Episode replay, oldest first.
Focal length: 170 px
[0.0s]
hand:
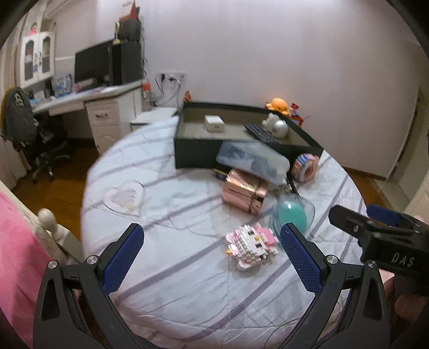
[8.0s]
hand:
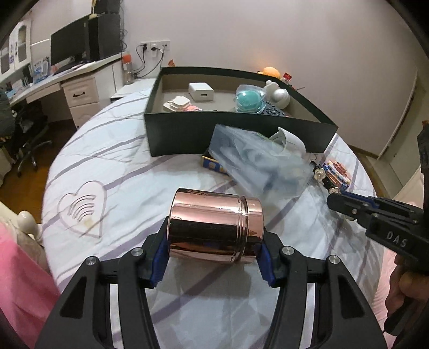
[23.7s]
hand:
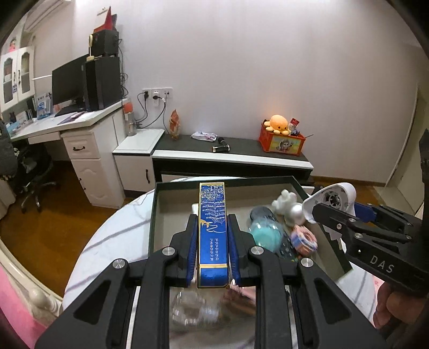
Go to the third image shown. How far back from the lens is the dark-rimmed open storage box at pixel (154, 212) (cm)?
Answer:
23.8
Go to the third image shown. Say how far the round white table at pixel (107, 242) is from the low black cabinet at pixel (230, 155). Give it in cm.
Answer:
95.5
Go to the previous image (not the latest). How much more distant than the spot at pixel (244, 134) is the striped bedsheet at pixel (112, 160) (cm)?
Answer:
2.8
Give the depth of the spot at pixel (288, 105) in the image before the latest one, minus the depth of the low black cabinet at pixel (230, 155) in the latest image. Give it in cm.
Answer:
-78.2
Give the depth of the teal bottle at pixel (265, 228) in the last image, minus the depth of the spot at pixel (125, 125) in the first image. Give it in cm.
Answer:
-85.9
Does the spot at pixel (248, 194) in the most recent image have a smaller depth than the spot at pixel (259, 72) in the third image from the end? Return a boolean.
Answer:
True
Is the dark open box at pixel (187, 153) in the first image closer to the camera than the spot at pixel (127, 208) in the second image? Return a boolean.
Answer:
False
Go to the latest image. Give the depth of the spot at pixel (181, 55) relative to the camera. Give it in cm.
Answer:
95.8
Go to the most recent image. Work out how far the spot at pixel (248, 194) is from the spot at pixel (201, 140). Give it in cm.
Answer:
98.7
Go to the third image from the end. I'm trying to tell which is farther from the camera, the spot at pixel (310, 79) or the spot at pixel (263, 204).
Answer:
spot at pixel (310, 79)
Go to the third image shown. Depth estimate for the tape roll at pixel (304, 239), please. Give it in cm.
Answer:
21.9
